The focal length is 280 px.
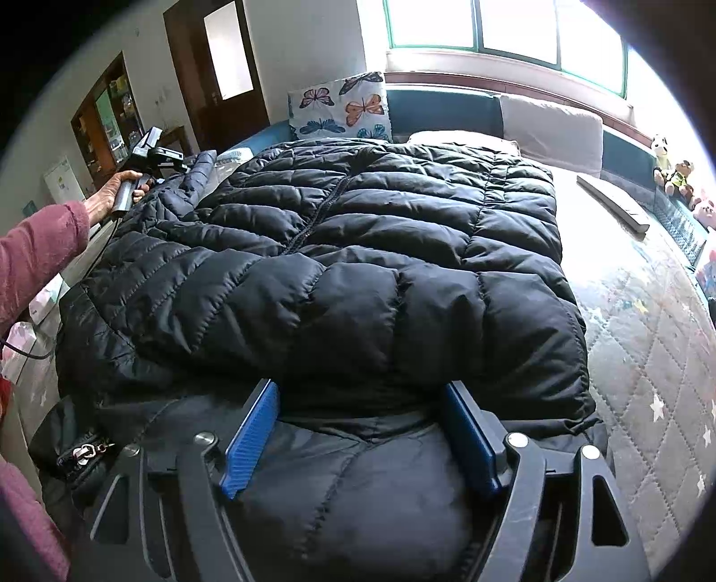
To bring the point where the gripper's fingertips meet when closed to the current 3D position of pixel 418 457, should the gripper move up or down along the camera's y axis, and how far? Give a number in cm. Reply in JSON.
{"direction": "down", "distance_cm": 2.1}

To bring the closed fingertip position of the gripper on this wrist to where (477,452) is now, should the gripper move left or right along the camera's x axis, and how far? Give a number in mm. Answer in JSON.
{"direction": "right", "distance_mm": 36}

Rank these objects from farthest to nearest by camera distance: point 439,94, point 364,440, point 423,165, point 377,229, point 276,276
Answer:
1. point 439,94
2. point 423,165
3. point 377,229
4. point 276,276
5. point 364,440

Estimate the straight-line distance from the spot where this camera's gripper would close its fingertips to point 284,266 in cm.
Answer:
7.5

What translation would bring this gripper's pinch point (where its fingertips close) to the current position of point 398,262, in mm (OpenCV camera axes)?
(21, -63, 21)

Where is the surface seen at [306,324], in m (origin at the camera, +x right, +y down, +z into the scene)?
(-0.024, 0.007, 0.122)

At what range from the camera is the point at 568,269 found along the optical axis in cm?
19.0

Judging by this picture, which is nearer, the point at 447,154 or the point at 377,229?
the point at 377,229

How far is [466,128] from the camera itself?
3.879ft

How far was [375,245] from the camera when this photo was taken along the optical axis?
0.184 metres

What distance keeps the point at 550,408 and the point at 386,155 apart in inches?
11.96

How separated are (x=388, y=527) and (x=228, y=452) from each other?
0.184ft

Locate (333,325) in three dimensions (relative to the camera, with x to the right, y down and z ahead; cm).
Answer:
(-1.1, 0.7, 11.8)

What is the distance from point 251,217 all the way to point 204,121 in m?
2.506

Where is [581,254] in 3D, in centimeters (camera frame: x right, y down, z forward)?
(22.0, -5.5, 20.1)

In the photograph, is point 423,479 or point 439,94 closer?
point 423,479

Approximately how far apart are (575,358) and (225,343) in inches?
6.73

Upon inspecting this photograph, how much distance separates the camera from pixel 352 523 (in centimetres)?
7.1

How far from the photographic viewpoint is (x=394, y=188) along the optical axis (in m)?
0.241

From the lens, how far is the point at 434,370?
0.362ft

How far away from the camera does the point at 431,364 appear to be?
111 millimetres

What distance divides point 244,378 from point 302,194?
19.5cm

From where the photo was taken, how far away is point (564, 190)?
288 mm

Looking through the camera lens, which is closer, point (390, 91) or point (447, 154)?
point (447, 154)

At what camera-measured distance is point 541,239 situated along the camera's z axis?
16.8 centimetres

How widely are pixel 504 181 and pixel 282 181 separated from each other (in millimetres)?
246

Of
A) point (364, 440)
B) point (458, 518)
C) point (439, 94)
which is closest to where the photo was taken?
point (458, 518)
